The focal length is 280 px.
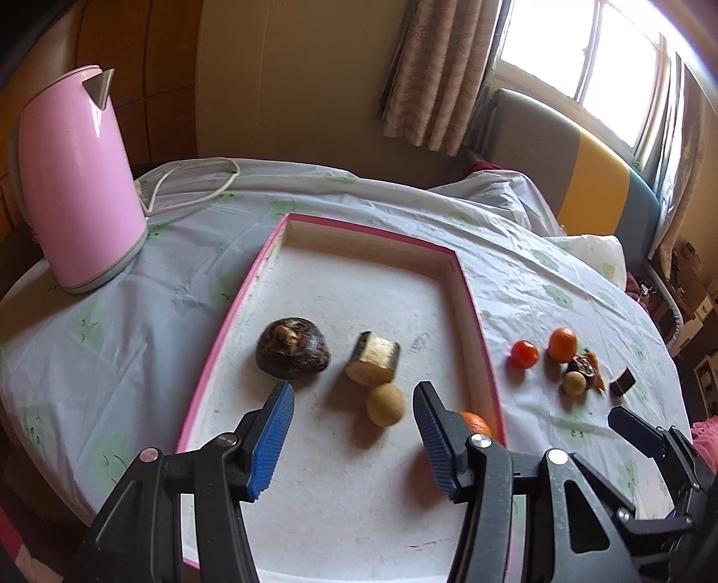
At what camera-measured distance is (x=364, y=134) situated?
3.439ft

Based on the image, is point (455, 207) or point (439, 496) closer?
point (439, 496)

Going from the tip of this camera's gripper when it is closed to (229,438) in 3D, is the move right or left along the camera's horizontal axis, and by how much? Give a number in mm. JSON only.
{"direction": "left", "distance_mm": 39}

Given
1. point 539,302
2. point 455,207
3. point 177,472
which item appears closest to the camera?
point 177,472

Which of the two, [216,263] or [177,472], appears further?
[216,263]

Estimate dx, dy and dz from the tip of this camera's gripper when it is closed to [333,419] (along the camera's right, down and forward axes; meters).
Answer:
(-0.012, 0.033, 0.036)

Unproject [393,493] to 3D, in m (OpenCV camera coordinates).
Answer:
(0.024, 0.109, 0.140)

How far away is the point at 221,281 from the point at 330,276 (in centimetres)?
10.2

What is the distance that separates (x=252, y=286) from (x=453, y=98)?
1006 millimetres

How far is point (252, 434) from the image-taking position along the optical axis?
0.078 meters

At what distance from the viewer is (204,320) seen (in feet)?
0.657

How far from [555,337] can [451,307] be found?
12.4 cm

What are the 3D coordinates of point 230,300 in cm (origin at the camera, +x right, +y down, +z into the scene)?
(-10.4, -1.1, 21.8)

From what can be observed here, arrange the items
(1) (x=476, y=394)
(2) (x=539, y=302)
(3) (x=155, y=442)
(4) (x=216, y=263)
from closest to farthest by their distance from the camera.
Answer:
1. (3) (x=155, y=442)
2. (1) (x=476, y=394)
3. (4) (x=216, y=263)
4. (2) (x=539, y=302)

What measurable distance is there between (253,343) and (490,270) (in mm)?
295

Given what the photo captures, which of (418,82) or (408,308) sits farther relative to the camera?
(418,82)

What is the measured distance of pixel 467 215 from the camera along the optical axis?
1.310 ft

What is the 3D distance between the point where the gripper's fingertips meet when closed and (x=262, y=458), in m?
0.064

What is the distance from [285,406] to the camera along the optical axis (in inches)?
4.10

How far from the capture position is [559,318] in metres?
0.294

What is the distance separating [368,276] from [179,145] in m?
1.518

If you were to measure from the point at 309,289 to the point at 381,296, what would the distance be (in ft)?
0.213

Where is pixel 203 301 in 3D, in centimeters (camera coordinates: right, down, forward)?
(-12.9, -1.0, 21.3)

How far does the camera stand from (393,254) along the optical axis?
283 mm

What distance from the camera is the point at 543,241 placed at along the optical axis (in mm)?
435

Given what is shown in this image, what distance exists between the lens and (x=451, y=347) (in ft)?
0.740

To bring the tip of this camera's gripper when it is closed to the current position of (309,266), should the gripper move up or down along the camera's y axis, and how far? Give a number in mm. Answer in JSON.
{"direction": "up", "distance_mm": 79}
